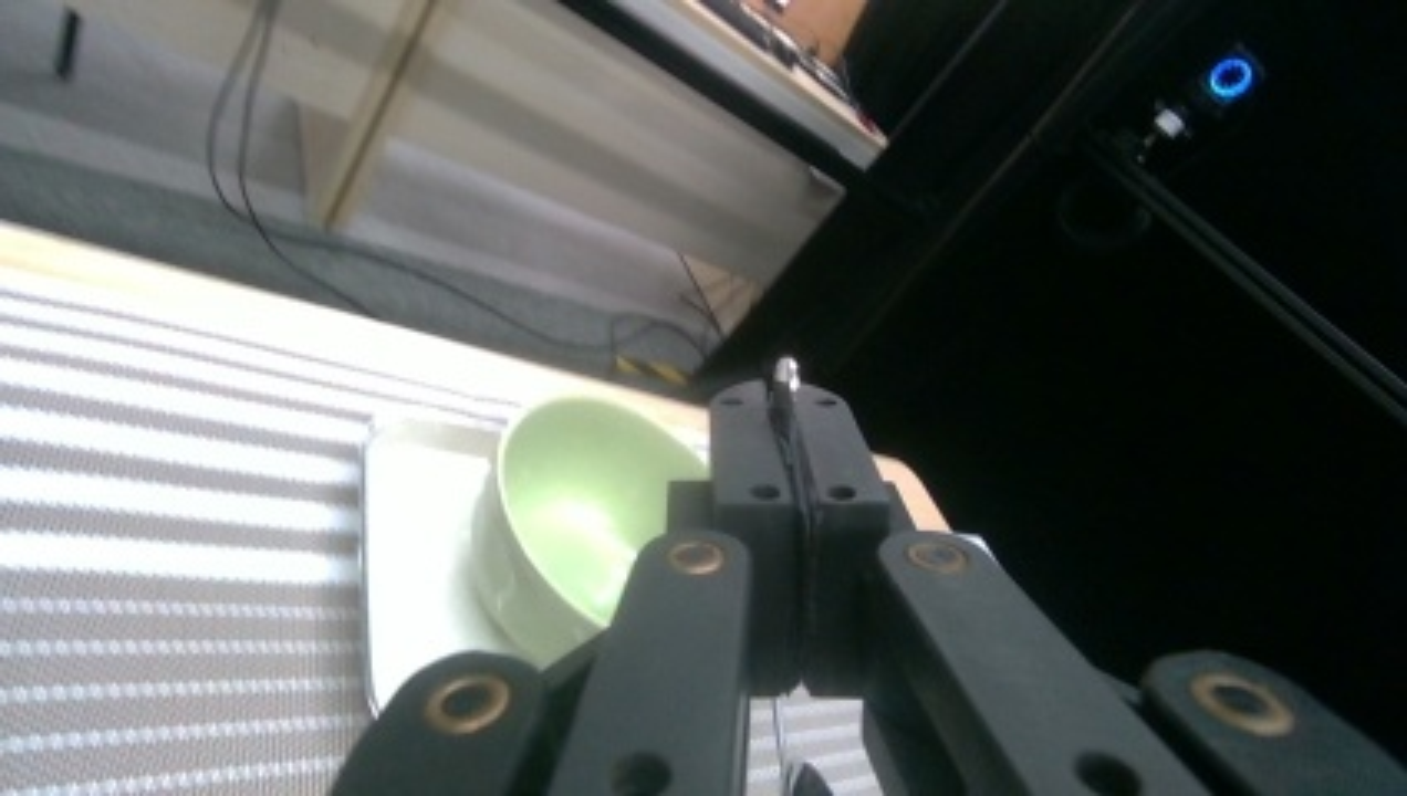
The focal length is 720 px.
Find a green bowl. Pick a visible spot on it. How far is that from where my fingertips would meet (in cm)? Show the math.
Where the fingertips would meet: at (769, 439), depth ~ 11.2 cm
Green bowl: at (589, 469), depth ~ 32.7 cm
Ahead = object depth - fingertip depth = 32.7 - 11.2 = 21.5 cm
Right of the fingertips ~ -6.2 cm
Down from the fingertips ~ 2.6 cm
Total distance = sqrt(ahead**2 + right**2 + down**2) = sqrt(21.5**2 + (-6.2)**2 + 2.6**2) = 22.5 cm
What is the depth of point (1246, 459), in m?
1.261
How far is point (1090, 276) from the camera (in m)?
1.444
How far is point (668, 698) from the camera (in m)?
0.052
